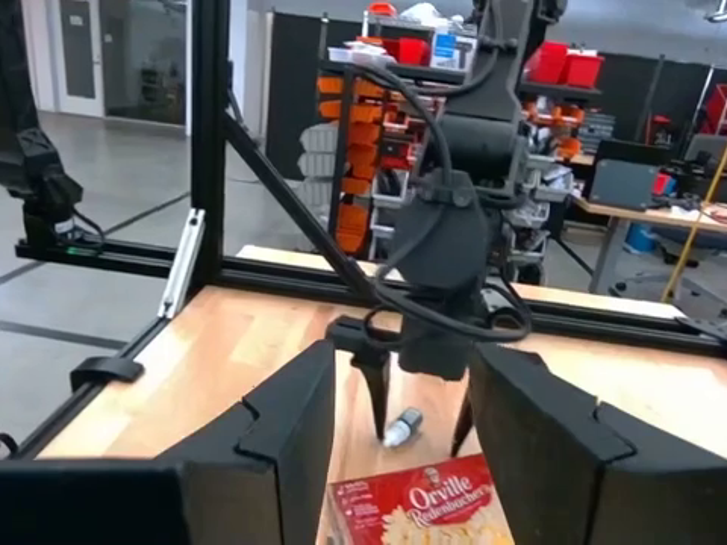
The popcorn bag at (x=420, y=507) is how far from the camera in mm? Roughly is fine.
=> Depth: 346 mm.
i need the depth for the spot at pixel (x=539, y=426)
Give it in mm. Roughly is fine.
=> Roughly 73 mm from the viewpoint.
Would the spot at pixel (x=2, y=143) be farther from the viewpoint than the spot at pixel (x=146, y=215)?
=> no
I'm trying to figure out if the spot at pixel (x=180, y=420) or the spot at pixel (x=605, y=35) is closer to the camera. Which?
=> Going with the spot at pixel (x=180, y=420).
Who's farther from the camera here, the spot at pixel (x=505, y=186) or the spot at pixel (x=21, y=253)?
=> My answer is the spot at pixel (x=21, y=253).
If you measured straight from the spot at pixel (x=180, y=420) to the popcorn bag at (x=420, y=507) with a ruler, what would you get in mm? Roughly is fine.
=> They're about 213 mm apart.
